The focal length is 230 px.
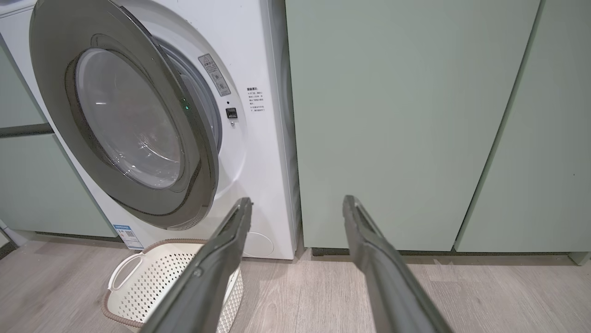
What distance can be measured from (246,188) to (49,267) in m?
0.898

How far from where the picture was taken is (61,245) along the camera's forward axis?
0.902m

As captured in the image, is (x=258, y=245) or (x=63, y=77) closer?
(x=63, y=77)

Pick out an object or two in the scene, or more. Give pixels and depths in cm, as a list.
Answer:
- door (50, 69): 45.0 cm

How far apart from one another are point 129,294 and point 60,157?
1.415 feet

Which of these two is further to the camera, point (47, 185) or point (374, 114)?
point (47, 185)

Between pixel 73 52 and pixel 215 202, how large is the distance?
0.441 metres

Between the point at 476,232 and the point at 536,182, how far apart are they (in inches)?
6.94

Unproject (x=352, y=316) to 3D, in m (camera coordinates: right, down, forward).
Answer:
(0.145, 0.374, 0.566)

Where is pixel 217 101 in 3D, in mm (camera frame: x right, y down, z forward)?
(-167, -142, 485)

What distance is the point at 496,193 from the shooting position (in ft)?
1.682

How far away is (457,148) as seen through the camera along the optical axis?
1.542 ft

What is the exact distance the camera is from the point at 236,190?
1.900ft

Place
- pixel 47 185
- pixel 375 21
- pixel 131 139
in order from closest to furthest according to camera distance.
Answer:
1. pixel 375 21
2. pixel 131 139
3. pixel 47 185

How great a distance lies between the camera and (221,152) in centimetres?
54.8

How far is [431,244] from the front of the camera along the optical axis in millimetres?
611

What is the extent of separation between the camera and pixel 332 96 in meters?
0.441

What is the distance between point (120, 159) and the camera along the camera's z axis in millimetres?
586
